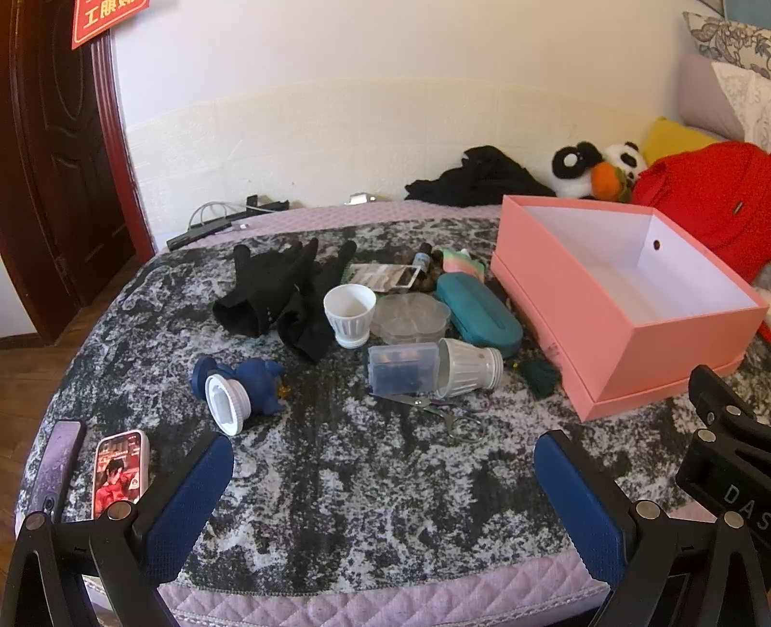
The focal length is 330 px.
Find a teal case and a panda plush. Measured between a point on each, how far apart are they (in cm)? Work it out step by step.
Teal case: pixel (483, 320), depth ≈ 36.5 cm
Panda plush: pixel (574, 164), depth ≈ 66.6 cm
Gap across the image ≈ 53.7 cm
Depth gap = 66.6 − 36.5 = 30.1 cm
Straight-line distance = √(gap across the image² + depth gap²) = √(53.7² + 30.1²) = 61.6 cm
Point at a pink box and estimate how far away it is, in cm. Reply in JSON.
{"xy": [608, 325], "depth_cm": 24.3}
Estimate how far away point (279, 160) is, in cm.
80.0
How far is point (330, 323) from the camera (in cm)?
38.3
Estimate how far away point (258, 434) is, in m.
0.314
